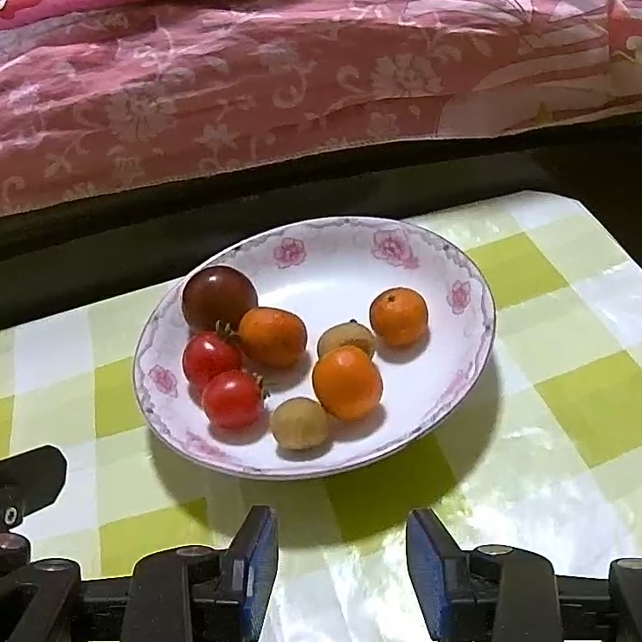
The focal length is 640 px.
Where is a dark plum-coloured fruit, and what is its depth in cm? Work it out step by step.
Location: (217, 298)
Endpoints: (189, 328), (240, 271)
Size in pixels = √((240 - 189)² + (328 - 271)²) = 76 px
True size ≈ 4.1 cm
Distance = focal length · true size / size in pixels = 640 · 4.1 / 76 = 34.5 cm
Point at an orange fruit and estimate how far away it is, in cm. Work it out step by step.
Location: (273, 337)
Endpoints: (241, 321), (303, 352)
Size in pixels = √((303 - 241)² + (352 - 321)²) = 69 px
True size ≈ 3.5 cm
Distance = focal length · true size / size in pixels = 640 · 3.5 / 69 = 32.5 cm
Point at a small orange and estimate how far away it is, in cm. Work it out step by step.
Location: (400, 316)
Endpoints: (393, 288), (406, 351)
Size in pixels = √((406 - 393)² + (351 - 288)²) = 64 px
True size ≈ 3.4 cm
Distance = focal length · true size / size in pixels = 640 · 3.4 / 64 = 34.0 cm
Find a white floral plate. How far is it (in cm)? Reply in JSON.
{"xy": [453, 269], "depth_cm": 33.9}
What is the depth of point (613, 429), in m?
0.284
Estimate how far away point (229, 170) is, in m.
0.389
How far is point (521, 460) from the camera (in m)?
0.283
